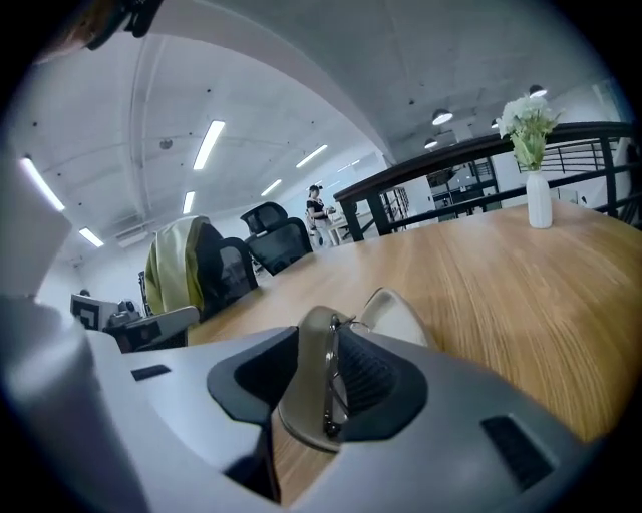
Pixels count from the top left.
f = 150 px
Question: Can you tell how far point (311, 129) is from the camera? Use a full sentence.
Answer: The depth of point (311, 129) is 377.7 cm.

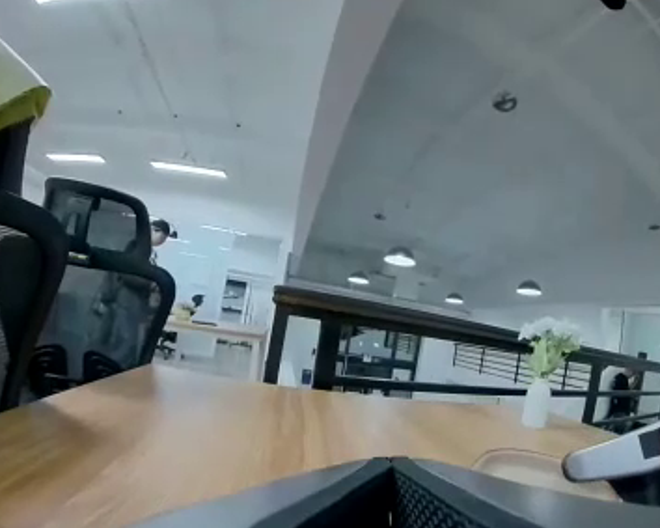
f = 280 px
Question: Can you tell how far point (198, 459) is from the camera? Use a full sentence.
Answer: The depth of point (198, 459) is 27.1 cm.

